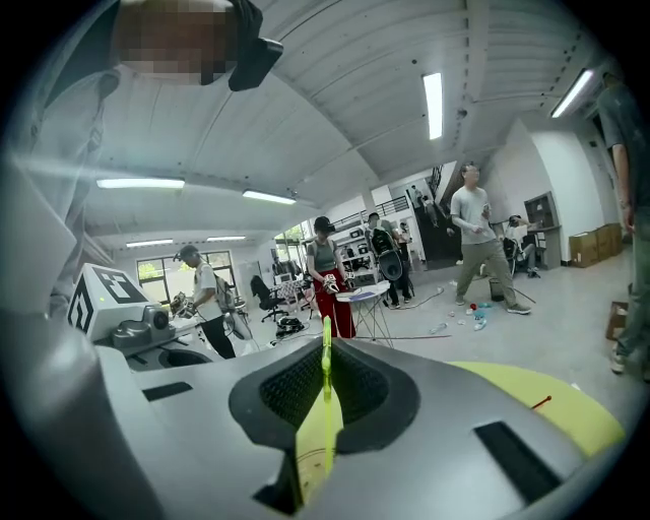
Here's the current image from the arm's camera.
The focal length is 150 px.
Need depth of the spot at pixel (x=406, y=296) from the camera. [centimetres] 278.9 centimetres
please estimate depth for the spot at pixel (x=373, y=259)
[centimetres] 361.1 centimetres
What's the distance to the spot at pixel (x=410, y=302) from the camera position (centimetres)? 271.7 centimetres
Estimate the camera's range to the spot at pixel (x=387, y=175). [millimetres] 3527 millimetres
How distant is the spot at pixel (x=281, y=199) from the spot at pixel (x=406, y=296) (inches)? 126.3 inches
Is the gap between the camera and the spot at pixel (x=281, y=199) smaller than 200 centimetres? No
